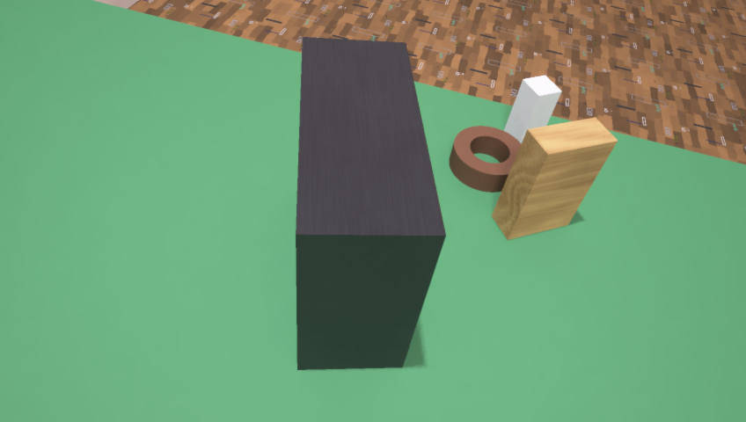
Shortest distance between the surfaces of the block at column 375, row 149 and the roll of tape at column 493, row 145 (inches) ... 2.4
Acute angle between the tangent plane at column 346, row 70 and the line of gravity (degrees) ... 90
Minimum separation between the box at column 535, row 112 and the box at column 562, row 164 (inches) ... 2.5
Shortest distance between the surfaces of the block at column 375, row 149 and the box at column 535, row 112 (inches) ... 5.1
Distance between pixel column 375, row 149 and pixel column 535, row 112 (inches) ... 8.8
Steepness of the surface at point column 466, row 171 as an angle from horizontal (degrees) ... 90
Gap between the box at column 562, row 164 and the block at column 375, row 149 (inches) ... 3.1
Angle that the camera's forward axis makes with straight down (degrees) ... 42
